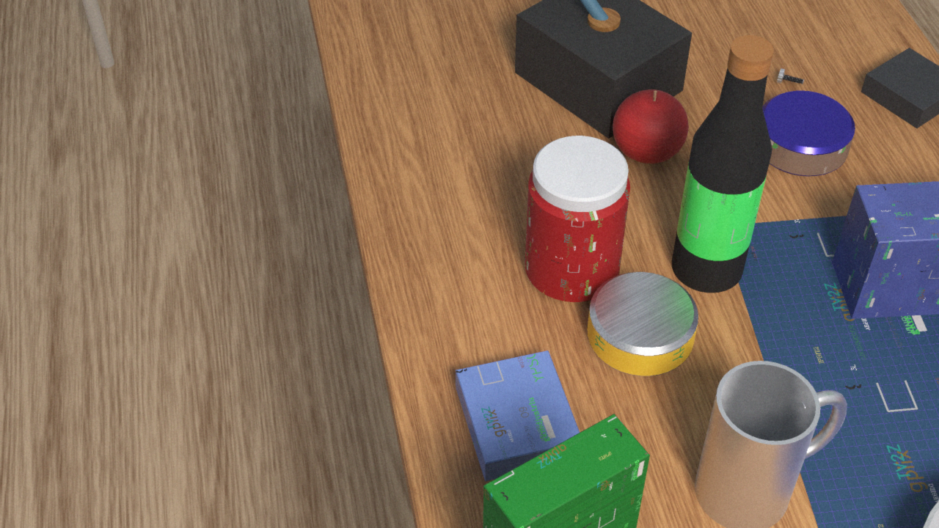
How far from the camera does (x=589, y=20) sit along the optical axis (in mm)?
1154

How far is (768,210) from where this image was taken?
1.100m

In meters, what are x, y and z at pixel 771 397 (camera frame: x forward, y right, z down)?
(0.873, 0.210, 0.093)

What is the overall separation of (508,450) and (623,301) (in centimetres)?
16.1

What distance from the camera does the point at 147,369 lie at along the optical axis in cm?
204.1

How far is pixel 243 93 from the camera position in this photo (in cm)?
249.6

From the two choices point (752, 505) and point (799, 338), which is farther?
point (799, 338)

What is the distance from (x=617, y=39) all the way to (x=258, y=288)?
115.4cm

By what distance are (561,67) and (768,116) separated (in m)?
0.193

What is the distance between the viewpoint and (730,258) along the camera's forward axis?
1.007 m

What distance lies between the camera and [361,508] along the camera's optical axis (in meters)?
1.867

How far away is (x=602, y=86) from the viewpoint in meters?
1.126

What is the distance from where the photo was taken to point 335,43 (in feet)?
4.127

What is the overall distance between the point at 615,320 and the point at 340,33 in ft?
1.550

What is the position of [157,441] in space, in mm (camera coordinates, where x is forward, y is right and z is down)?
(1947, -485, 276)

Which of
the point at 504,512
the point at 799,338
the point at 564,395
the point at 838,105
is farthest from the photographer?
the point at 838,105

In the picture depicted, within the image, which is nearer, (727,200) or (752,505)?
(752,505)
